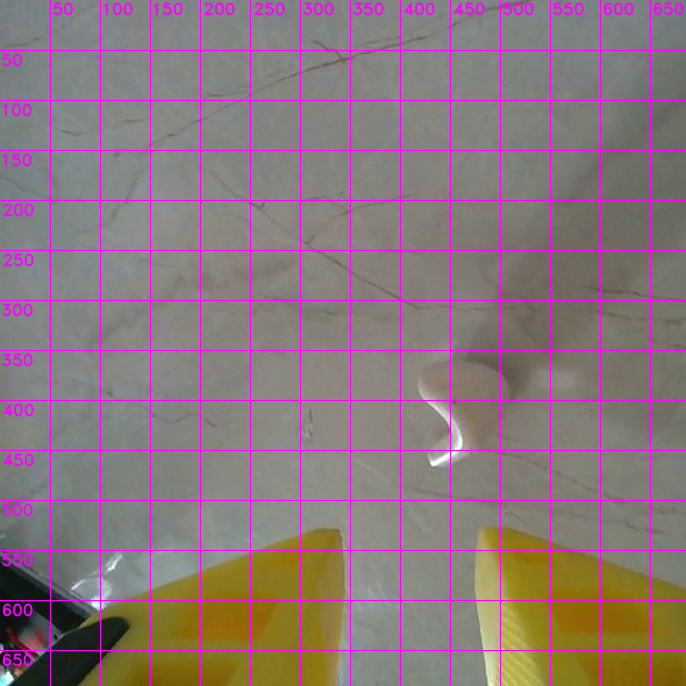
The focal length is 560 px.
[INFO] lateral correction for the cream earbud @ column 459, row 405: right
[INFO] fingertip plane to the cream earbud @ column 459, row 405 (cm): 2.7
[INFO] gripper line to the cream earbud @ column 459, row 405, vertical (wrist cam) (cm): 1.2 up
